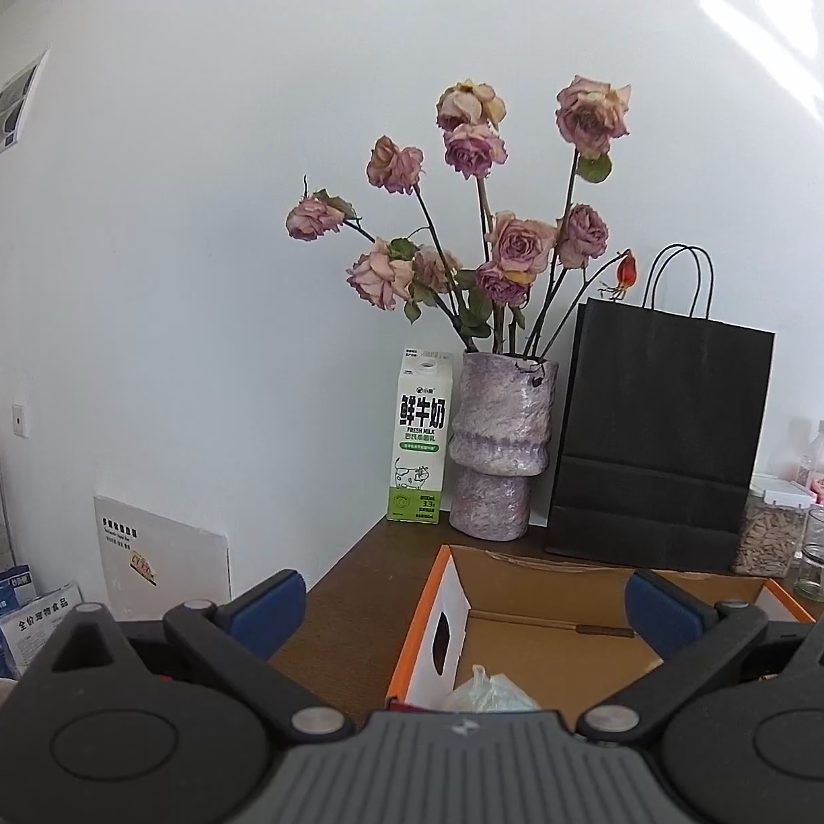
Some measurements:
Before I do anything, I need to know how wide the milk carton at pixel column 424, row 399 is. 0.068 meters
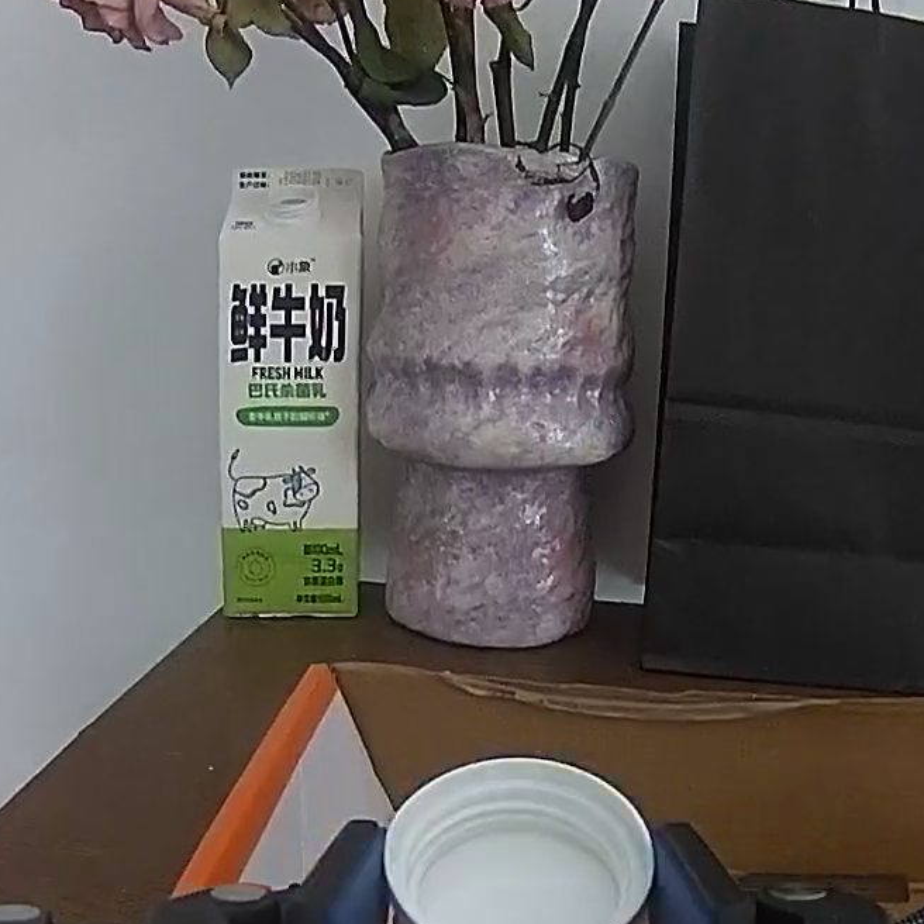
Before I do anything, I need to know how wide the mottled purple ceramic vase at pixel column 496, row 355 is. 0.125 meters
